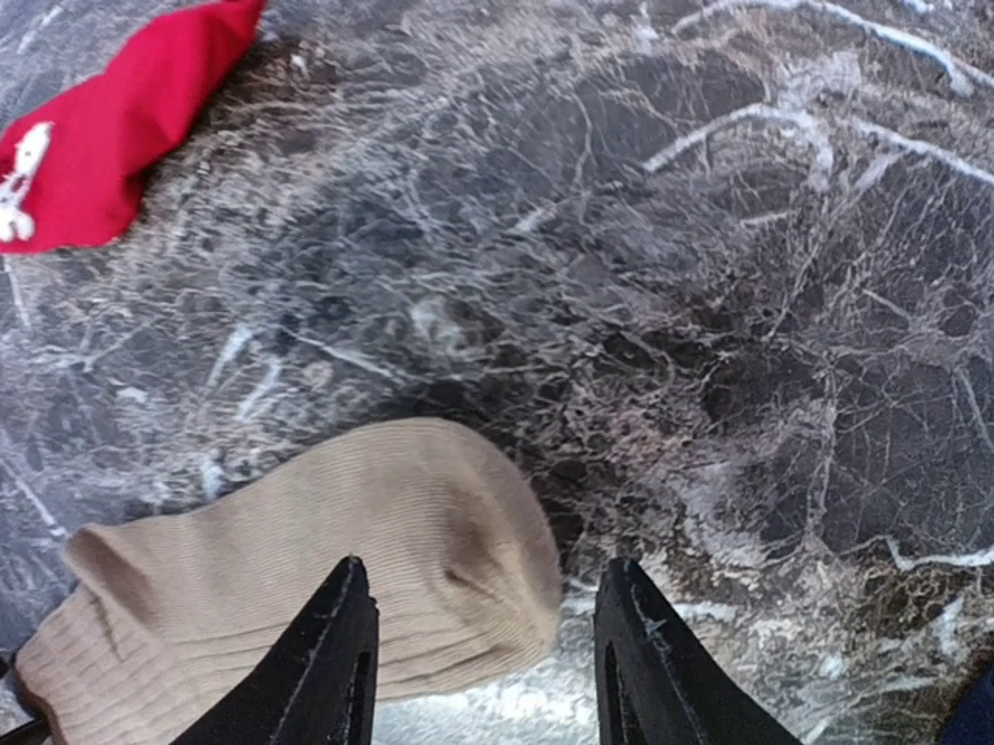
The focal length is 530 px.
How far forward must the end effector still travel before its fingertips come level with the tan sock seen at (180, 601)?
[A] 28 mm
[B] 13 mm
[A] 28 mm
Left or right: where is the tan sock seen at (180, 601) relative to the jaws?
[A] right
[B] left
[B] left
